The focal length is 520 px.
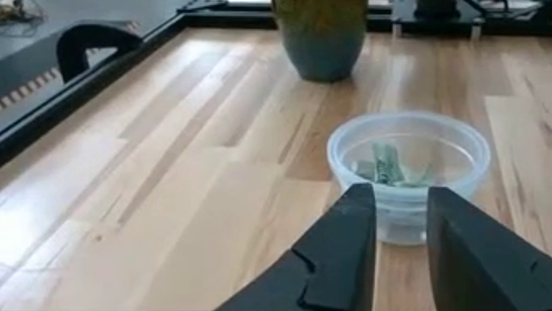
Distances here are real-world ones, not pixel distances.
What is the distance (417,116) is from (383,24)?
467mm

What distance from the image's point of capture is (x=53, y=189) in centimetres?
48.8

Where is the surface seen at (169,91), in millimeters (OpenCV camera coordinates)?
(-129, -81, 671)

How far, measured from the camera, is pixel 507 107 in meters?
0.557

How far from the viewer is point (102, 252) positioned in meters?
0.406

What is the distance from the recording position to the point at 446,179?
0.393 meters

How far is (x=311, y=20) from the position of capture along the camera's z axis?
0.608 m

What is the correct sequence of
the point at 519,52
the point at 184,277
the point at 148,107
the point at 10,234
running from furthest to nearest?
the point at 519,52
the point at 148,107
the point at 10,234
the point at 184,277

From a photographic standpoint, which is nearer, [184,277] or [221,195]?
[184,277]

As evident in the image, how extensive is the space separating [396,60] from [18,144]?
464 millimetres

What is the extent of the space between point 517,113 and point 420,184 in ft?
0.754

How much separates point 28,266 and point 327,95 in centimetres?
35.4

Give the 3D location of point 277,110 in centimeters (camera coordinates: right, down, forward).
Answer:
(0.4, -5.2, 59.9)

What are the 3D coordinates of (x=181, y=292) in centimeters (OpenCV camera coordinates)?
(-6.0, 8.9, 36.2)

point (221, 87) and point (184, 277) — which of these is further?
point (221, 87)

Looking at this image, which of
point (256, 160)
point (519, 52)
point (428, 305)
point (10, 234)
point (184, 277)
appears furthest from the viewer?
point (519, 52)

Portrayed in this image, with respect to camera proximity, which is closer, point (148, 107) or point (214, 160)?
point (214, 160)

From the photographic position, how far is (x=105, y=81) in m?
0.697

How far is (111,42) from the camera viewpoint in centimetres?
80.1

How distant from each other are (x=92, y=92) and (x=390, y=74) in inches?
14.58

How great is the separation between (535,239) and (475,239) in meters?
0.337

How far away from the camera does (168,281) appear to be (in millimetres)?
373

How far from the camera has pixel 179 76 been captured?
71.6 centimetres
